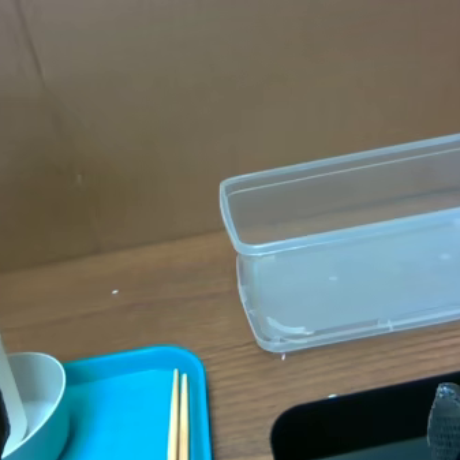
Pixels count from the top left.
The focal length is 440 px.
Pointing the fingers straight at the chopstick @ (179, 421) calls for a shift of 0.028m to the left and 0.185m down.
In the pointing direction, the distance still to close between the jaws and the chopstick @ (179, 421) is 0.172m.
